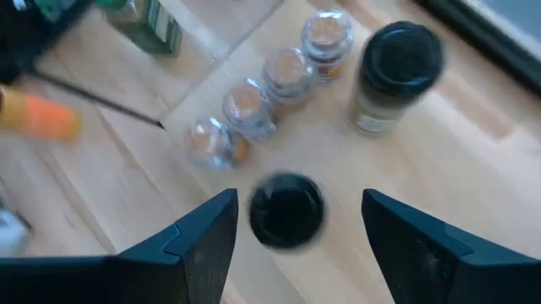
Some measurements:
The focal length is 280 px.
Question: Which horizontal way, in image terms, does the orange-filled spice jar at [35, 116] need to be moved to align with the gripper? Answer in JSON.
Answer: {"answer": "right"}

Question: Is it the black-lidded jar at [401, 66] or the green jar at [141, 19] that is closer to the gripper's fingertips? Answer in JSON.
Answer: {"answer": "black-lidded jar"}

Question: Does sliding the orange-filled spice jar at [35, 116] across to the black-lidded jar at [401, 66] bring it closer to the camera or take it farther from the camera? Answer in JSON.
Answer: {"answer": "closer"}

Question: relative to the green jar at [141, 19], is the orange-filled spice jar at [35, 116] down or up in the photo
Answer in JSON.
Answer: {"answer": "down"}

